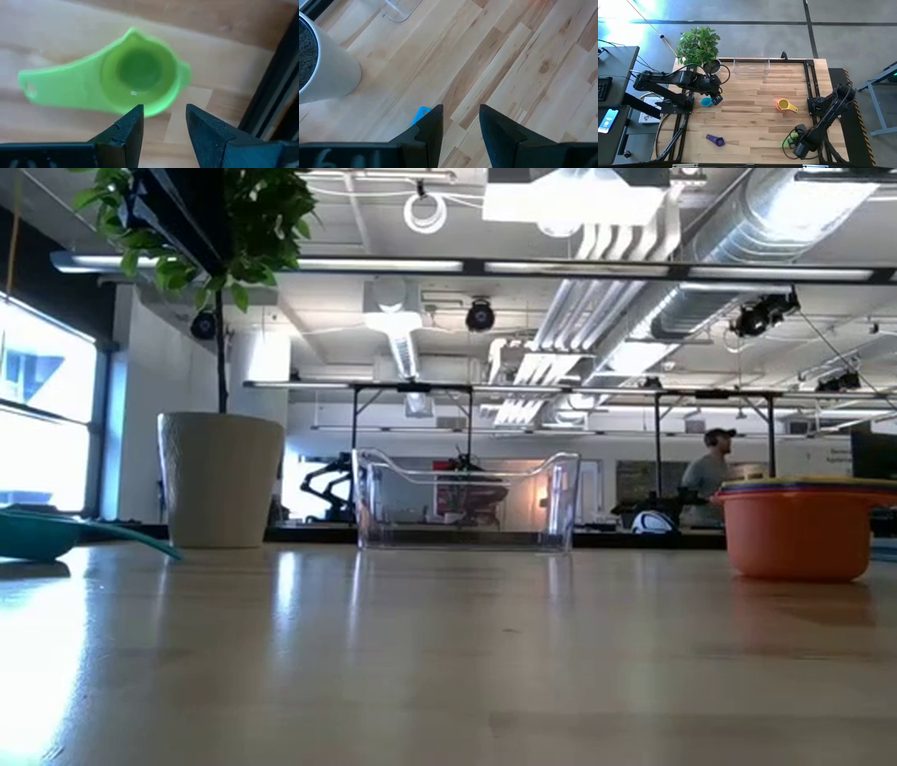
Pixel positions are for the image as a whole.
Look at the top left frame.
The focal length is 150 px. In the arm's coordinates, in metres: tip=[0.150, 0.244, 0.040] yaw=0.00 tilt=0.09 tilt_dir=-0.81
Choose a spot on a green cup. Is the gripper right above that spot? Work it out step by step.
Green cup: at (125, 82)
Spot straight below the gripper: (160, 86)
Error right in the picture ≈ -0.034 m
Error up in the picture ≈ 0.003 m
Picture right, in the arm's axes = (cos(yaw), sin(yaw)) = (cos(0.00), sin(0.00)) = (1.000, 0.000)
Picture up, in the arm's axes = (-sin(yaw), cos(yaw)) = (0.000, 1.000)
Move = error right × picture right + error up × picture up = -0.034 × (1.000, 0.000) + 0.003 × (0.000, 1.000) = (-0.034, 0.003) m
Target = tip + move = (0.150, 0.244) + (-0.034, 0.003) = (0.116, 0.247) m
Distance to move = √((-0.034)² + 0.003²) = 0.034 m
Lined up (within 0.02 m)? 0.034 ≥ 0.02, so no
